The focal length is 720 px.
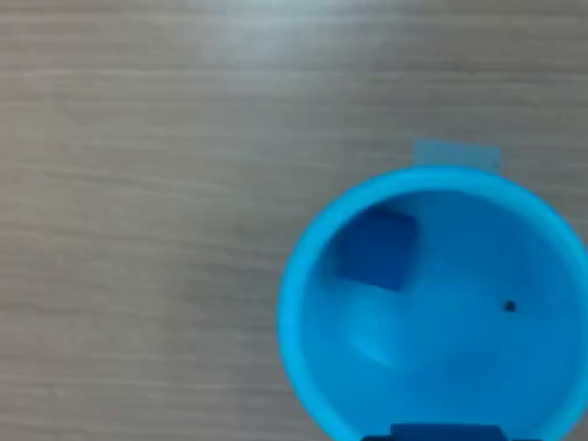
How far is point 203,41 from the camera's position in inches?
11.45

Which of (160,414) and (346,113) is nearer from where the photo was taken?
(346,113)

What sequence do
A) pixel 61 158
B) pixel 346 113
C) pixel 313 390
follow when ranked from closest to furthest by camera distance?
1. pixel 313 390
2. pixel 346 113
3. pixel 61 158

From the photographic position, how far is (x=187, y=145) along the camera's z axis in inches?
11.77

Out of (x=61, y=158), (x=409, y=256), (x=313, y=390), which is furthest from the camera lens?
(x=61, y=158)

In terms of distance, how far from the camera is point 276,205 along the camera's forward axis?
0.977ft

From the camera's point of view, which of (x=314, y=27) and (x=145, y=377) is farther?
(x=145, y=377)

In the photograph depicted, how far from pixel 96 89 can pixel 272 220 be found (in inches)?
3.51

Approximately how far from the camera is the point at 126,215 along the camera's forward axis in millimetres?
308

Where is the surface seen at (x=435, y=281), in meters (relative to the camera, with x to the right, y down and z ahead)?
(0.057, 0.024, 0.289)

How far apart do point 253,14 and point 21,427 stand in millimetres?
209

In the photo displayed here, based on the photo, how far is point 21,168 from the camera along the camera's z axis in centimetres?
31.1

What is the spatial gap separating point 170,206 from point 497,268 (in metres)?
0.135

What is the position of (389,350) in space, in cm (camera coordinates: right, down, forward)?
(3.9, 5.3, 29.6)

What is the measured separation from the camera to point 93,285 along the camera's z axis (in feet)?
1.035

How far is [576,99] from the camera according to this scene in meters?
0.275

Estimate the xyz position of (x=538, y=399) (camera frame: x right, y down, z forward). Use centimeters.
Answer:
(7.9, 5.8, 23.4)

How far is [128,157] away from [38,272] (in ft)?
0.216

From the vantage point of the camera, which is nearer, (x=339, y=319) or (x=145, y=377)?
(x=339, y=319)

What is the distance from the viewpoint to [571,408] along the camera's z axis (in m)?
0.219

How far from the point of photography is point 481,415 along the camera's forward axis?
0.252 meters

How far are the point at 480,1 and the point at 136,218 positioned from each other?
16.2 cm

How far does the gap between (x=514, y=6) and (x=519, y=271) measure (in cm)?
9.9
